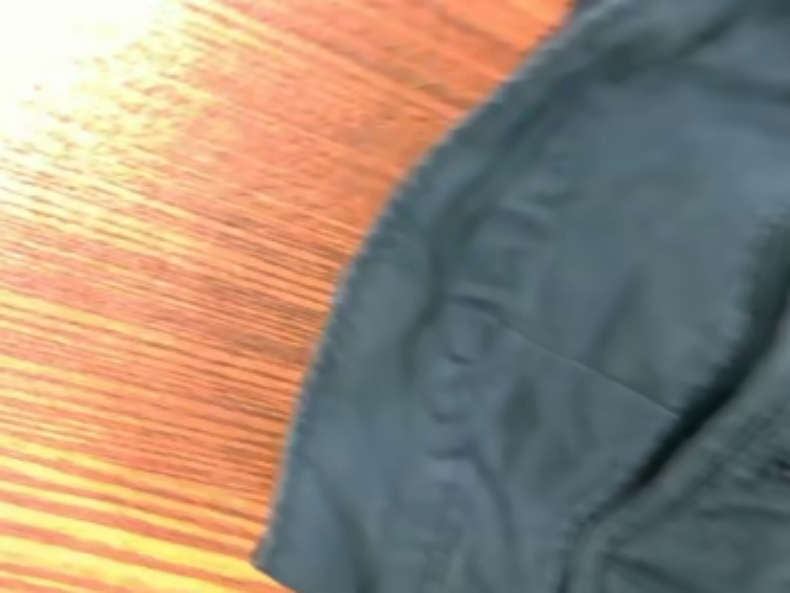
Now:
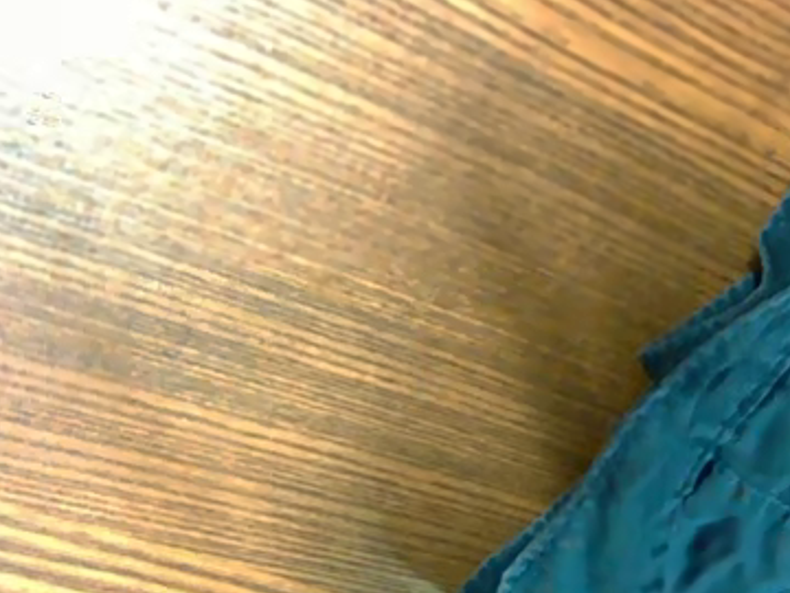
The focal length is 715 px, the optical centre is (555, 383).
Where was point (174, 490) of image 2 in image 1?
[152, 418]
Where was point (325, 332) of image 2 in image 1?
[291, 267]
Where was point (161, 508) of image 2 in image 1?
[140, 436]
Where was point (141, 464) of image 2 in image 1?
[120, 393]
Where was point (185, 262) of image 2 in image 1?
[159, 200]
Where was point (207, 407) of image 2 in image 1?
[182, 338]
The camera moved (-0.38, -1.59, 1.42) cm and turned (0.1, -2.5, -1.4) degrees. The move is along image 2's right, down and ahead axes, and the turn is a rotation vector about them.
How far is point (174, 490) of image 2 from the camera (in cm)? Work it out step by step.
Match in image 1: (152, 418)
Lens distortion: small
With the camera's turn undone = (152, 418) rotated by (-0.1, 2.5, 1.4) degrees = (191, 409)
Shift in y = 409 - 490 = -81 px
Pixels from centre = 409 - 383 = 26 px
Depth = (focal length * move down - pixels from centre * move ahead) / shift = (715 * (-1.59) - 26 * 1.42) / (-81) = (-1136.85 - 36.92) / (-81) = -1173.77 / (-81) = 14.5 cm
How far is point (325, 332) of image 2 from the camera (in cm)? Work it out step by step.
Match in image 1: (291, 267)
Lens distortion: small
With the camera's turn undone = (291, 267) rotated by (-0.1, 2.5, 1.4) degrees = (329, 264)
Shift in y = 264 - 332 = -68 px
Pixels from centre = 264 - 383 = -119 px
Depth = (focal length * move down - pixels from centre * move ahead) / shift = (715 * (-1.59) - (-119) * 1.42) / (-68) = (-1136.85 - (-168.98)) / (-68) = -967.87 / (-68) = 14.2 cm
